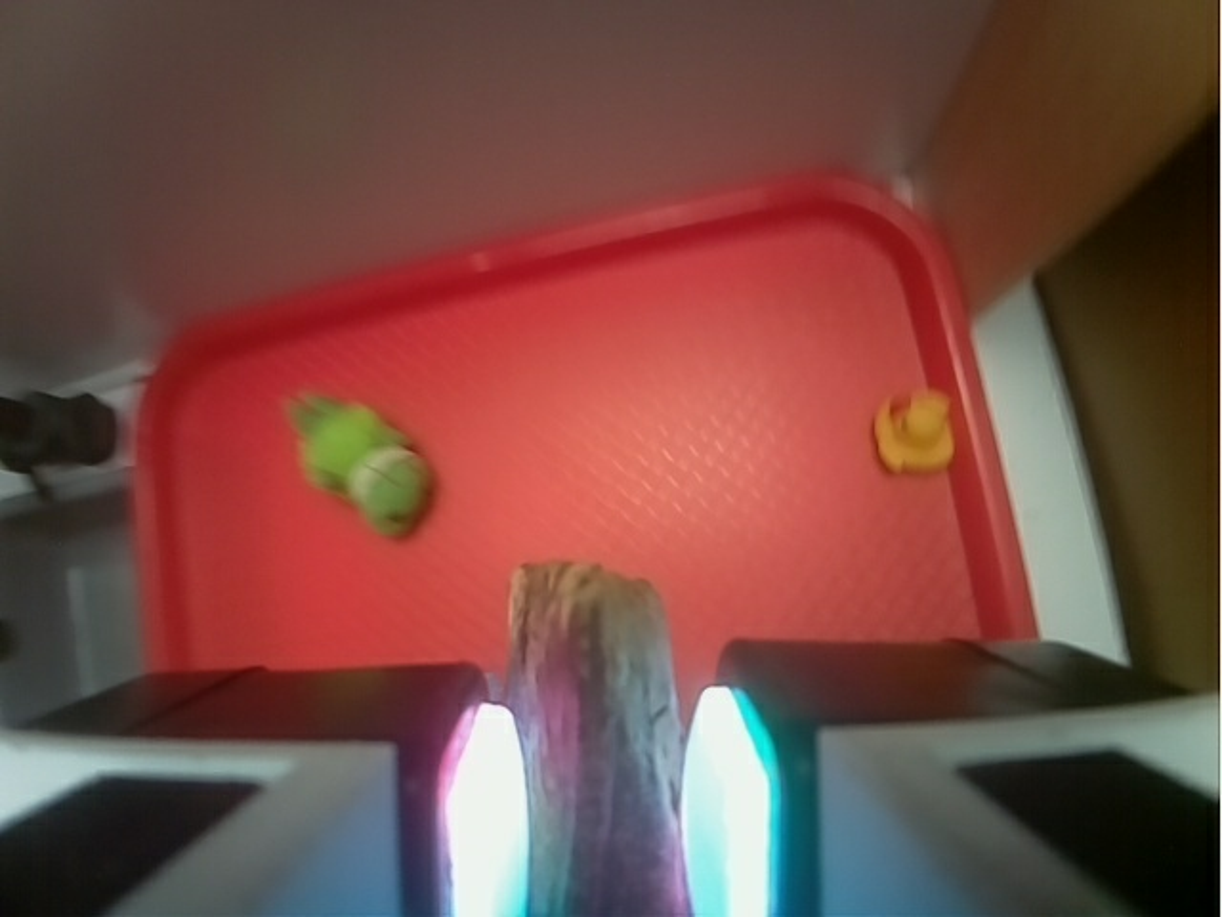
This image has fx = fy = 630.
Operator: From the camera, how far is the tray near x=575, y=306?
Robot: Close to 28.6 centimetres.
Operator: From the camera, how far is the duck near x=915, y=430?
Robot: Close to 24.1 centimetres.
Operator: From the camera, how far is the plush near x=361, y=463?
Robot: Close to 26.8 centimetres.
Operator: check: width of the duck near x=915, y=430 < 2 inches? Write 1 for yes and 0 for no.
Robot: 1
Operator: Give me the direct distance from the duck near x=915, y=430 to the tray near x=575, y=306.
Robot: My estimate is 15.2 centimetres.
